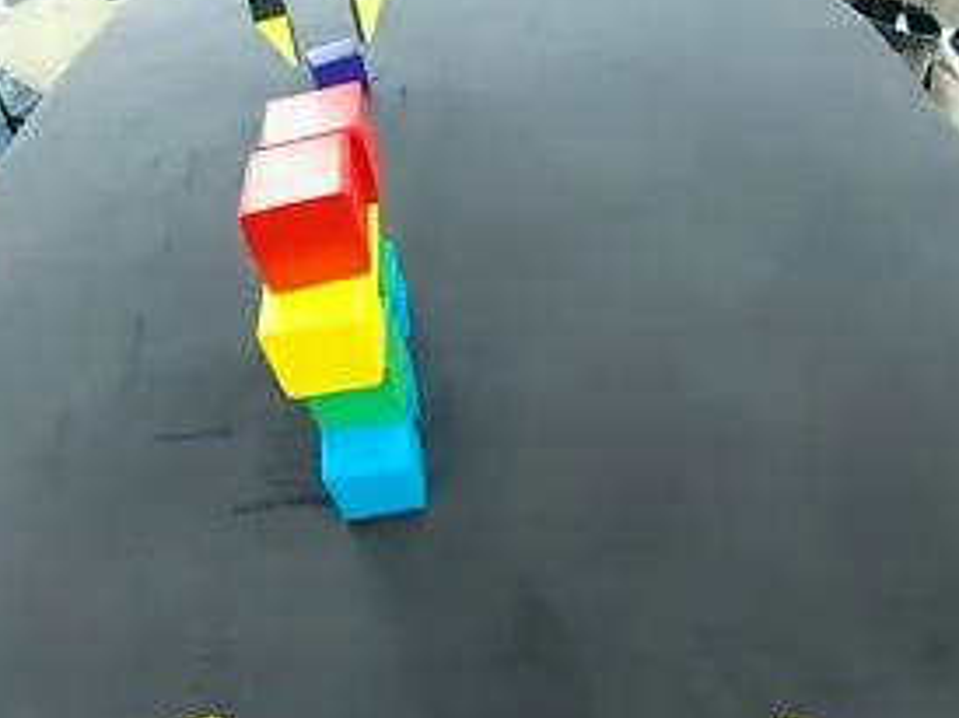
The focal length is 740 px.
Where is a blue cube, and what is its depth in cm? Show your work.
Position in the image: (372, 464)
Endpoints: (323, 476), (424, 467)
Span in pixels = √((424 − 323)² + (476 − 467)²) = 101 px
Real span ≈ 3.4 cm
Distance from the camera = focal length × real span ÷ span in pixels = 740 × 3.4 ÷ 101 = 24.9 cm
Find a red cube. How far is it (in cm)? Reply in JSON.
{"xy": [302, 211], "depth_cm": 18.2}
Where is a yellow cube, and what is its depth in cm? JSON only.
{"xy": [327, 334], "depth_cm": 19.7}
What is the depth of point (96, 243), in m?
0.376
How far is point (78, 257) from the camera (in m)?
0.372
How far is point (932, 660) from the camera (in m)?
0.211
